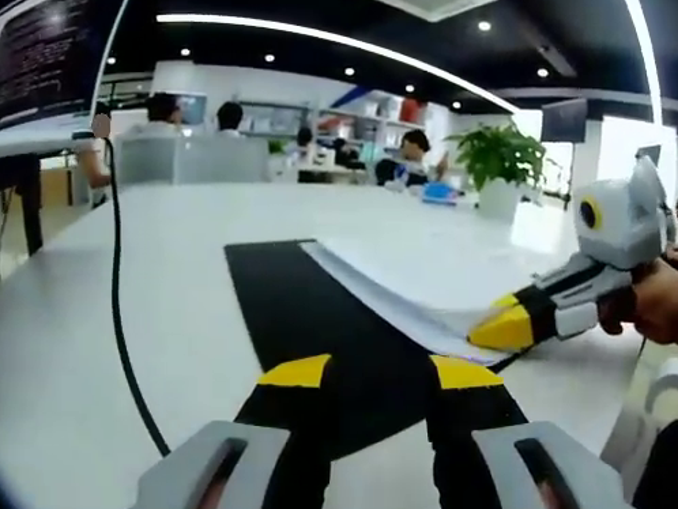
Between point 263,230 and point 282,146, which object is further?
point 282,146

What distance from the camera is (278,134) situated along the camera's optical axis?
485.0 cm

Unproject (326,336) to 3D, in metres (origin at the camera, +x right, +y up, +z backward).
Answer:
(-0.010, -0.060, -0.204)

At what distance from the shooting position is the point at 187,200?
67.5 cm

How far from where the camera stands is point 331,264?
1.107 feet

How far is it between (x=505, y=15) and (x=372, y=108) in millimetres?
3447

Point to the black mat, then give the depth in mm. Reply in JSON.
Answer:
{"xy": [321, 321], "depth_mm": 222}

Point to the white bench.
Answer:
(49, 328)

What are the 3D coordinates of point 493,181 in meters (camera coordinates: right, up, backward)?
(0.490, 0.231, -0.804)

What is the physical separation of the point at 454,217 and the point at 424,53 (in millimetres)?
4511

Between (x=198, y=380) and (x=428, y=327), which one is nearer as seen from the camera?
(x=198, y=380)

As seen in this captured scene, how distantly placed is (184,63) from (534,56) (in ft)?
18.97

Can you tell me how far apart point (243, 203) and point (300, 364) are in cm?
63.5

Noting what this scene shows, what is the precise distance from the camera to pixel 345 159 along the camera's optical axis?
143.79 inches

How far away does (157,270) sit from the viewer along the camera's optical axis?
0.900 feet

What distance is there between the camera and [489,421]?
0.06 meters

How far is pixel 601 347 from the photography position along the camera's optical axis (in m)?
0.17

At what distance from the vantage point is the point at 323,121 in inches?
197.59

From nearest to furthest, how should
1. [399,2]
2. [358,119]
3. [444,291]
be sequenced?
[444,291] < [399,2] < [358,119]
